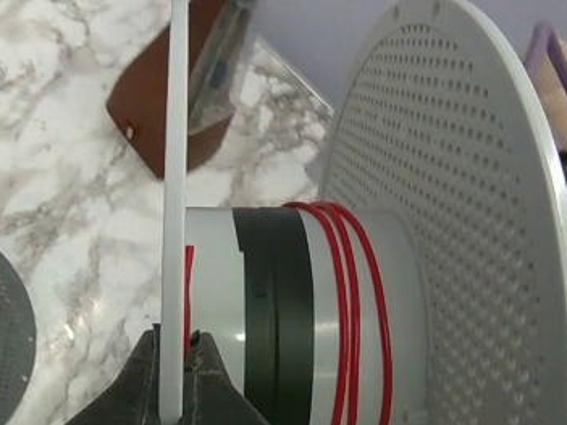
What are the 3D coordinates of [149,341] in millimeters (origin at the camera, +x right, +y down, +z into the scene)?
(-29, 27, 131)

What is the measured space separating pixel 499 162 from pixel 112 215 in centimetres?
51.6

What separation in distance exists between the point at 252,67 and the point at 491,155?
68.5 centimetres

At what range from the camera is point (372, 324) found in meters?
0.16

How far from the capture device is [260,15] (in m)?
0.86

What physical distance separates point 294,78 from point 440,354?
704 millimetres

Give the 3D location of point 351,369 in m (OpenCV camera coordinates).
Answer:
(0.016, 0.038, 0.155)

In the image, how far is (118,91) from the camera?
2.060 ft

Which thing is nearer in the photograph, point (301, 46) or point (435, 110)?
point (435, 110)

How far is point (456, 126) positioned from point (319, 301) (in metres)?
0.05

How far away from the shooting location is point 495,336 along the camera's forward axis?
12.5 cm

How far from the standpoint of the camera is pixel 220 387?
0.338 feet

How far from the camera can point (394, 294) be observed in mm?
159

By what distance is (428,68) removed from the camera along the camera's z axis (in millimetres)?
163

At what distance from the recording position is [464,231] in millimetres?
139

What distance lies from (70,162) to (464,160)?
1.718 ft

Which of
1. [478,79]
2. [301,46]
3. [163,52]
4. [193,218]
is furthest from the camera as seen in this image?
[301,46]

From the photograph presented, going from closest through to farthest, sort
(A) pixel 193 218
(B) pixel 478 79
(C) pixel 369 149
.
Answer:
(B) pixel 478 79 < (A) pixel 193 218 < (C) pixel 369 149

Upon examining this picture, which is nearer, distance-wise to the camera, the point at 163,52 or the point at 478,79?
the point at 478,79

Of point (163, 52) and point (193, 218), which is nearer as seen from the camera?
point (193, 218)

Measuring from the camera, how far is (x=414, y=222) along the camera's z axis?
0.17m

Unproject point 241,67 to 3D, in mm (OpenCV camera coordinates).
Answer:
(-41, -136, 609)
